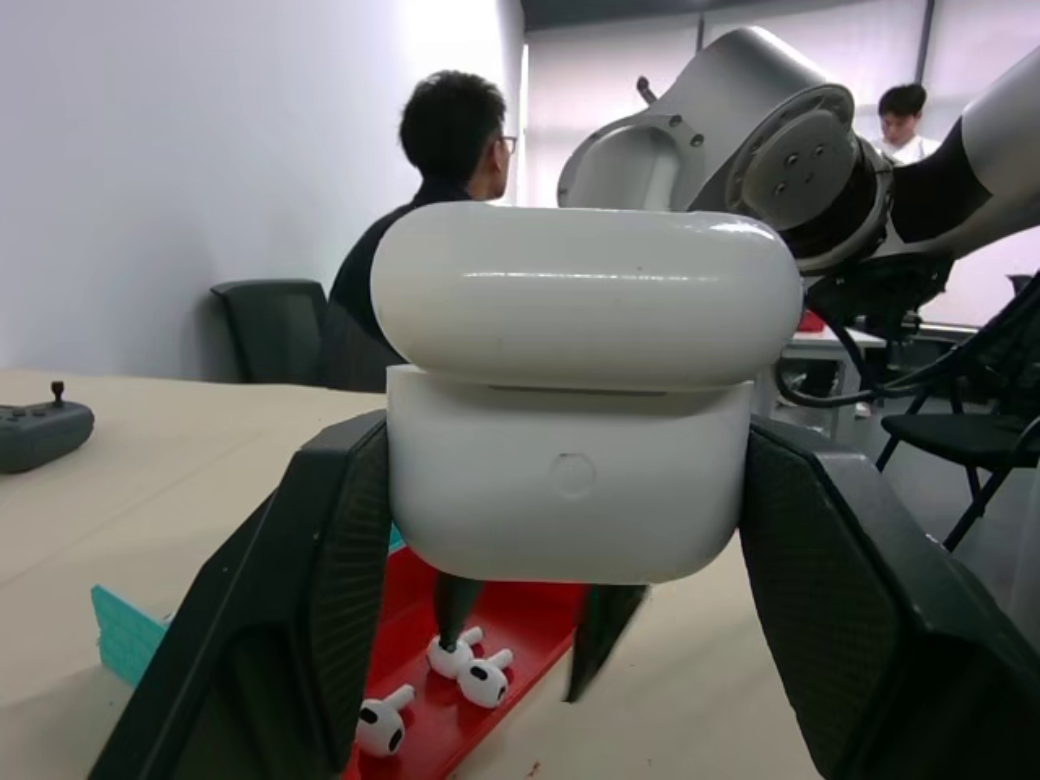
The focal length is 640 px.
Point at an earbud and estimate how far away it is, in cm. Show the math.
Location: (481, 681)
Edge pixels: (461, 672), (507, 681)
Size in the image = √((507 - 461)² + (681 - 672)²) = 47 px
Physical size ≈ 2.0 cm
Depth = focal length · physical size / size in the image = 640 · 2.0 / 47 = 27.2 cm
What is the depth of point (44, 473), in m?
0.502
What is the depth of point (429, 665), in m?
0.287
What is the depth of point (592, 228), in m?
0.080
